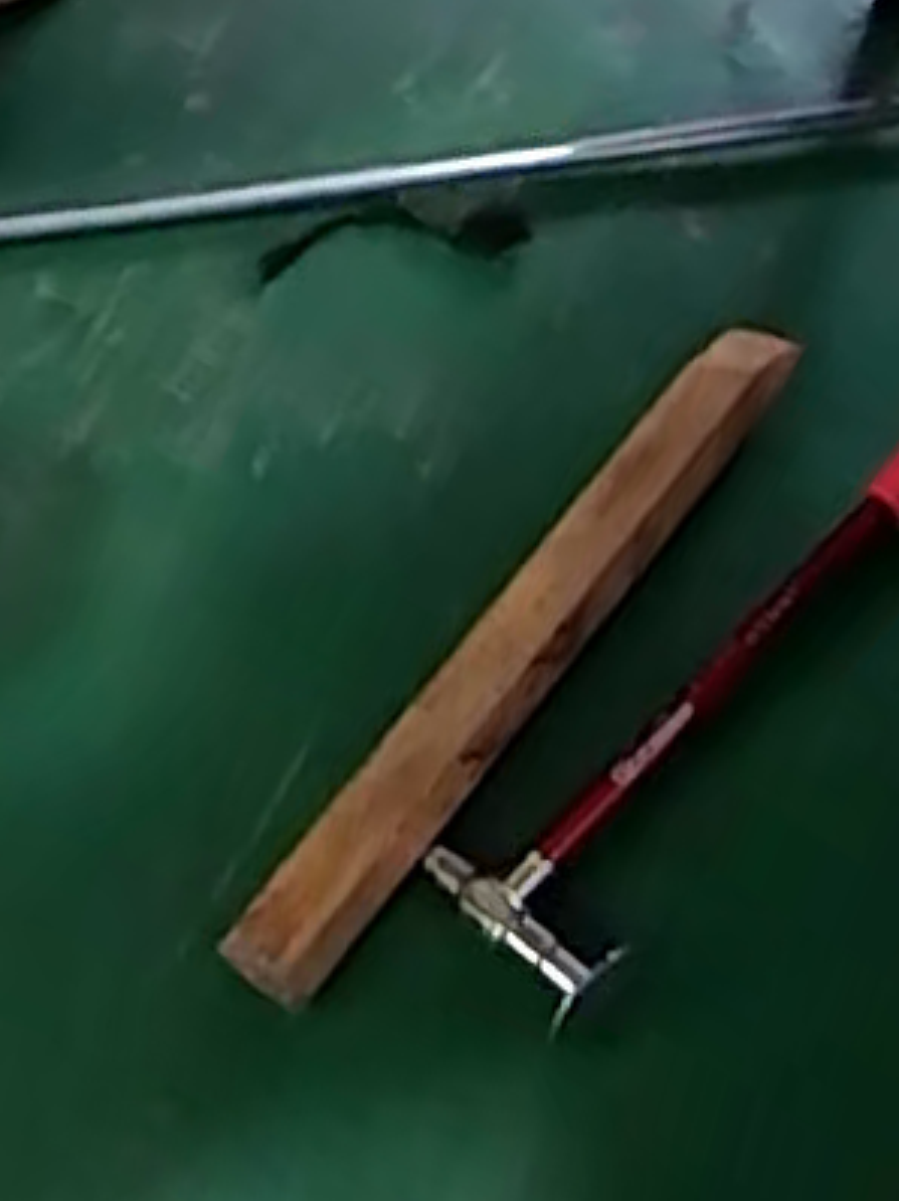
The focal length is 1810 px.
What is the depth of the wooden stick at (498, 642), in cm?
59.0
